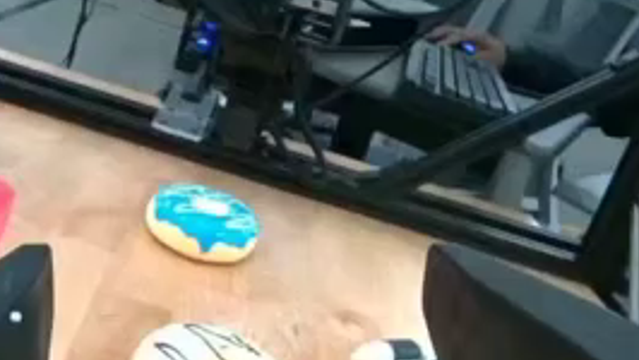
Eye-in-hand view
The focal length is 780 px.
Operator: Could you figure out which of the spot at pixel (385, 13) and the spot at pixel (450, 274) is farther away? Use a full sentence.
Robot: Out of the spot at pixel (385, 13) and the spot at pixel (450, 274), the one further from the camera is the spot at pixel (385, 13).
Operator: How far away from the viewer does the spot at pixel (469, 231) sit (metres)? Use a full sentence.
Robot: The distance between the lens and the spot at pixel (469, 231) is 0.777 meters.
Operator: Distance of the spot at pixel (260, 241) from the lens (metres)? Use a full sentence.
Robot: The z-distance from the camera to the spot at pixel (260, 241) is 0.618 meters.
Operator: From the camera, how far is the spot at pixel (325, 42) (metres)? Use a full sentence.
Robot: The image puts the spot at pixel (325, 42) at a depth of 0.552 meters.
